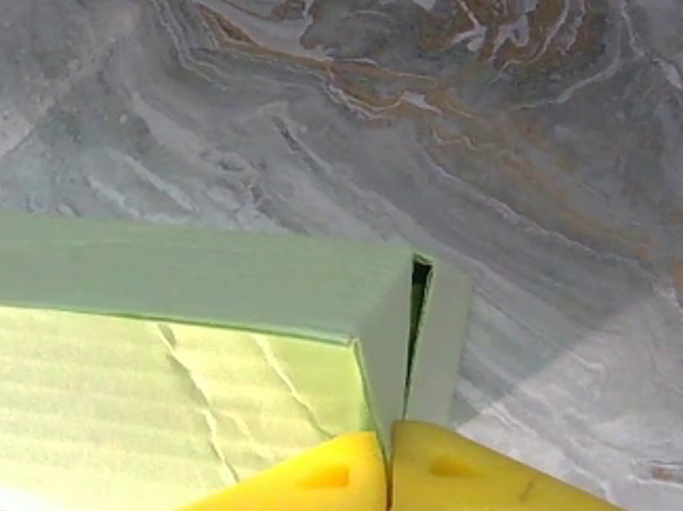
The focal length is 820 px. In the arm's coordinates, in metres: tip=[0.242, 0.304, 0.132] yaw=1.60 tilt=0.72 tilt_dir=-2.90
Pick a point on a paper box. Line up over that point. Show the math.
Paper box: pixel (19, 373)
Where the gripper would land: (473, 424)
Error right in the picture ≈ -0.045 m
Error up in the picture ≈ 0.012 m
Picture right, in the arm's axes = (cos(yaw), sin(yaw)) = (cos(1.60), sin(1.60)) = (-0.029, 1.000)
Picture up, in the arm's axes = (-sin(yaw), cos(yaw)) = (-1.000, -0.029)
Move = error right × picture right + error up × picture up = -0.045 × (-0.029, 1.000) + 0.012 × (-1.000, -0.029) = (-0.011, -0.045) m
Target = tip + move = (0.242, 0.304) + (-0.011, -0.045) = (0.231, 0.259) m
Length of the move = √((-0.011)² + (-0.045)²) = 0.046 m
Lined up before moving (within 0.02 m)? 0.046 ≥ 0.02, so no
